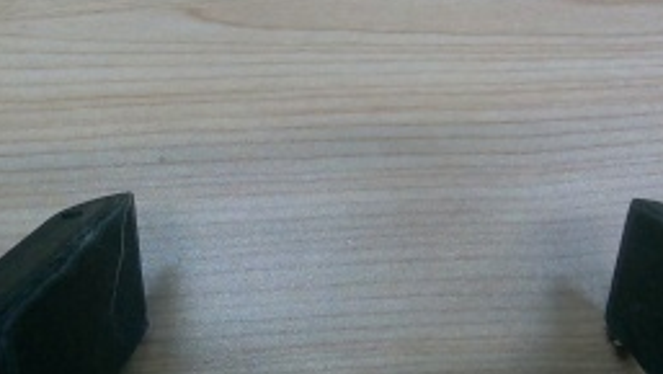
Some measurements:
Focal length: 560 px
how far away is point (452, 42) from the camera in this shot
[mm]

roughly 130 mm

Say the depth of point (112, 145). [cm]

roughly 11.6 cm

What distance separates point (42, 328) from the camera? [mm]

roughly 63 mm

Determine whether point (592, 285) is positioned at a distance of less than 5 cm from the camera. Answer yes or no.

no

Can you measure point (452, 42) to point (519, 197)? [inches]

roughly 1.6 in

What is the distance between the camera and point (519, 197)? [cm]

roughly 11.1 cm

